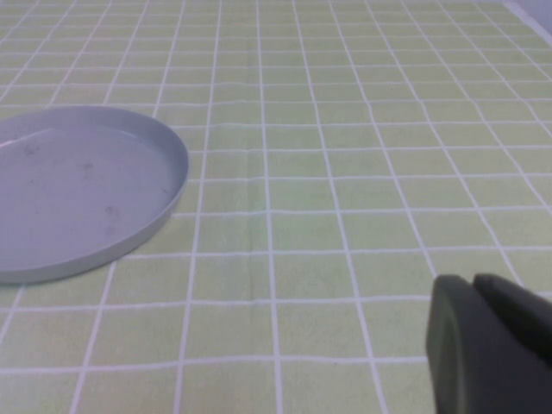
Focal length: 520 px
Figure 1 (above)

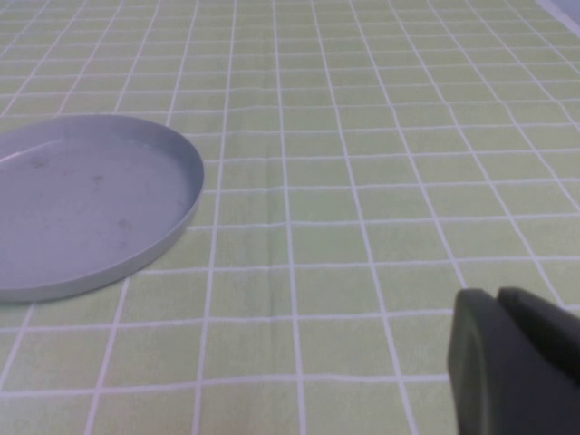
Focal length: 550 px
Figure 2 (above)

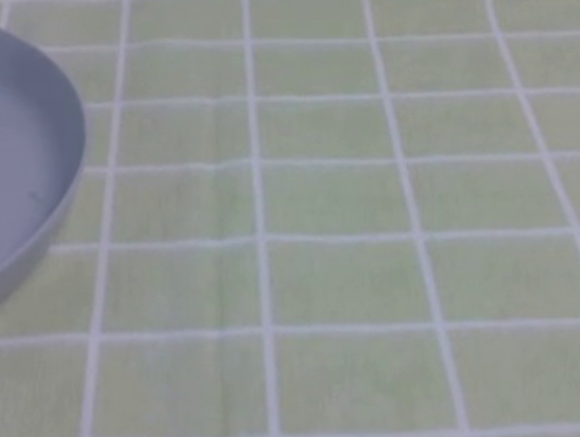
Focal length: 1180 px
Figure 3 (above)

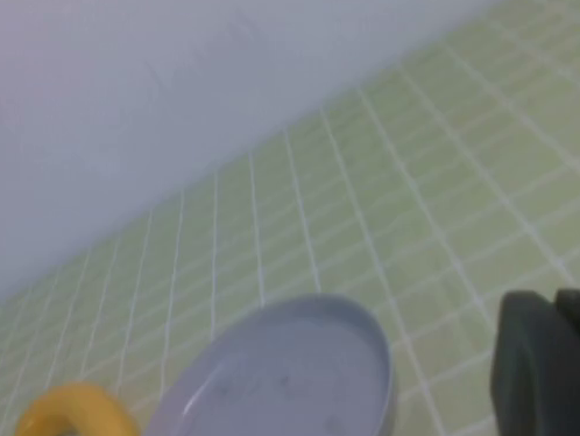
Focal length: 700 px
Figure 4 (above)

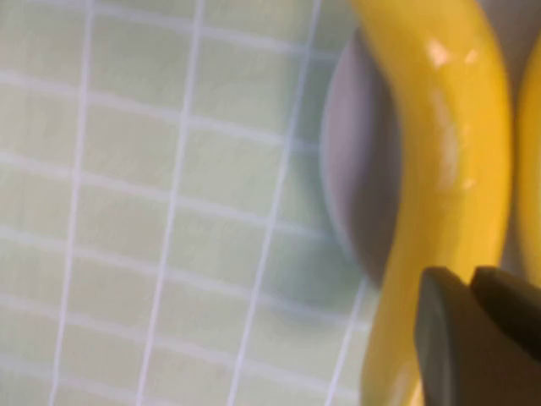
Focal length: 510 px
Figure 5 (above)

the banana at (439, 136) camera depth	18.1 centimetres
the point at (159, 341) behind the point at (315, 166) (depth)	4.1 centimetres
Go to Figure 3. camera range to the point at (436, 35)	48.3 centimetres
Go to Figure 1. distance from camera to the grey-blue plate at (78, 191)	39.0 centimetres
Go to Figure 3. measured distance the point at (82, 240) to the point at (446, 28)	19.1 centimetres
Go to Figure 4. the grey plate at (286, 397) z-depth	45.5 centimetres
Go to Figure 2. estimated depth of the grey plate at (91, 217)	37.9 centimetres
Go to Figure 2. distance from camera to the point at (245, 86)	54.5 centimetres
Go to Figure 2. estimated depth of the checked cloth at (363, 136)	46.9 centimetres
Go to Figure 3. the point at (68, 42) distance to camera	47.6 centimetres
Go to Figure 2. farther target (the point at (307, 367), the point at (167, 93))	the point at (167, 93)
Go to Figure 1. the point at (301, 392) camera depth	26.8 centimetres
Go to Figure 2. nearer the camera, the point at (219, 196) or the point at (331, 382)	the point at (331, 382)
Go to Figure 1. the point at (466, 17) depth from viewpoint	70.5 centimetres
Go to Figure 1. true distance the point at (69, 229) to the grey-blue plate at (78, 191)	4.3 centimetres
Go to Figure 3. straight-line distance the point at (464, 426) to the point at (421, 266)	6.6 centimetres
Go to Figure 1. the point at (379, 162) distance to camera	43.1 centimetres
